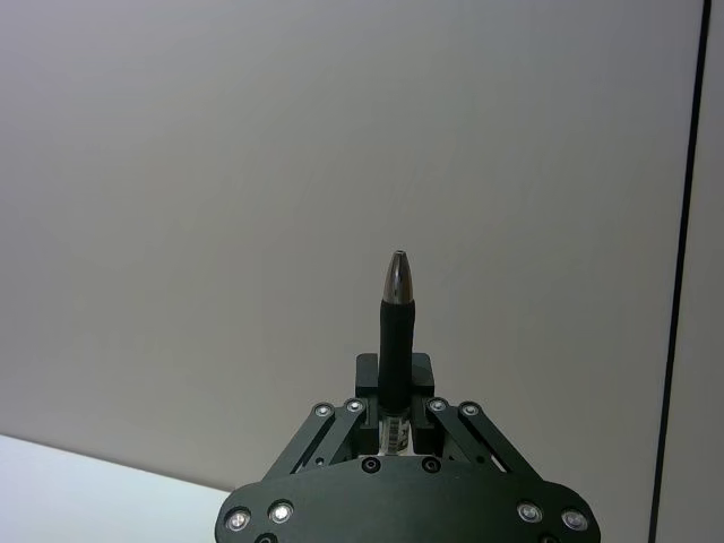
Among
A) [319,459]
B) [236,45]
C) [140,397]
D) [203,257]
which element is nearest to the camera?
[319,459]

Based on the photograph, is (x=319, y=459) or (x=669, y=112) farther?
(x=669, y=112)

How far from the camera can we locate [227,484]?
0.456 metres

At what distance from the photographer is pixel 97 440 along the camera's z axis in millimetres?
510

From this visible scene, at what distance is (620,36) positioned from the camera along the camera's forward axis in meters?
0.264

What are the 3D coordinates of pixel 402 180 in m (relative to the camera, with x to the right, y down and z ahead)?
(0.028, -0.067, 0.326)

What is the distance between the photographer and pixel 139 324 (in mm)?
446

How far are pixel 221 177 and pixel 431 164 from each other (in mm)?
179

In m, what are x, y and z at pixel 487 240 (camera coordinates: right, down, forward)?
(0.087, -0.022, 0.315)

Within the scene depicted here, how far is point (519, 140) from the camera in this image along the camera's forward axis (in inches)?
11.59

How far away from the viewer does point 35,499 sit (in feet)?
1.478

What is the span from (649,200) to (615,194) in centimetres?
2.0

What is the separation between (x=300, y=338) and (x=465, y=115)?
0.731 ft

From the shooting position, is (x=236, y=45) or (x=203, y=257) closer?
(x=236, y=45)

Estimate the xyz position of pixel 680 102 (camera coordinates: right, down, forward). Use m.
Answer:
(0.187, -0.100, 0.261)

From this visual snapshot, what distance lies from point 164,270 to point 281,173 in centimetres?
15.8

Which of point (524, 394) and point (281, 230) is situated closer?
point (524, 394)

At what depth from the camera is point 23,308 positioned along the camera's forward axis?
0.498m

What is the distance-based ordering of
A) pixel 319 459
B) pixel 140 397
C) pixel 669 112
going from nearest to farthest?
pixel 319 459 → pixel 669 112 → pixel 140 397

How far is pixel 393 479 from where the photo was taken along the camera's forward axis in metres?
0.111

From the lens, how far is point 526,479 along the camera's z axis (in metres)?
0.109

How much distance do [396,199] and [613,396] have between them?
208 millimetres

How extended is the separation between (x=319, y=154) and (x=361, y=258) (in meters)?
0.087
